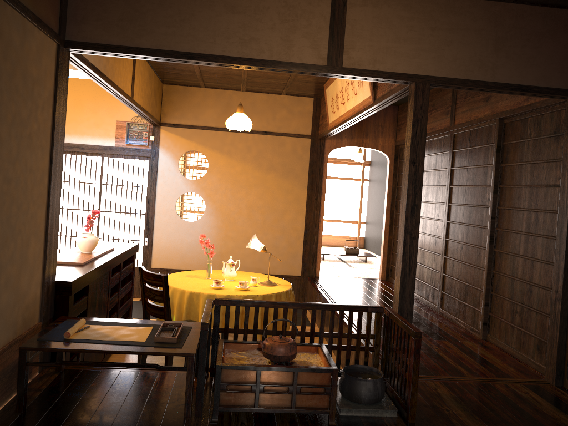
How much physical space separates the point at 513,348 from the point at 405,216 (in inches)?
67.4

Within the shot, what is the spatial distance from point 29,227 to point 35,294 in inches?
17.1

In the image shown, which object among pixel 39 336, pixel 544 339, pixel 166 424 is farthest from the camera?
pixel 544 339

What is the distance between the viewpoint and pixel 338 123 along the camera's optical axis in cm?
567

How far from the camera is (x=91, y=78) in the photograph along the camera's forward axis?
12.9ft

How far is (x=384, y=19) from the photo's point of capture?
325cm

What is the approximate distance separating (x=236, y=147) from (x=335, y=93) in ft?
6.40

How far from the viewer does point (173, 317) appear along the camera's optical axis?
14.9 ft

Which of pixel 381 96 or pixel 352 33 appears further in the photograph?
pixel 381 96

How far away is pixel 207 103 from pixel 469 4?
4.36 m

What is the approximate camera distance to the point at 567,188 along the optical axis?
342 centimetres

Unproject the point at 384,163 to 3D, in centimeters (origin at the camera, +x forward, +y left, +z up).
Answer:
(1040, -213, 75)

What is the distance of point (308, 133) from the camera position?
23.4 feet

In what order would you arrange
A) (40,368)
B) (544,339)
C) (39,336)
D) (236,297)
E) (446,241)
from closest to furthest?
(39,336), (40,368), (544,339), (236,297), (446,241)

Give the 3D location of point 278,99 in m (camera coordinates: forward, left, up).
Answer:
(7.07, 0.08, 1.43)

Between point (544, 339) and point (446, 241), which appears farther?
point (446, 241)

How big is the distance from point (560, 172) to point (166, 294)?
121 inches

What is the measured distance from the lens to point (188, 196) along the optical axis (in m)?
17.7

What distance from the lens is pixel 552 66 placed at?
337cm

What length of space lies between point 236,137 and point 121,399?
474cm

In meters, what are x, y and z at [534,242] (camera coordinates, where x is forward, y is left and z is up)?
(3.87, -1.97, -0.35)

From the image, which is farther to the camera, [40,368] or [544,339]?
[544,339]

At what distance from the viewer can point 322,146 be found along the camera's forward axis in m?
7.14
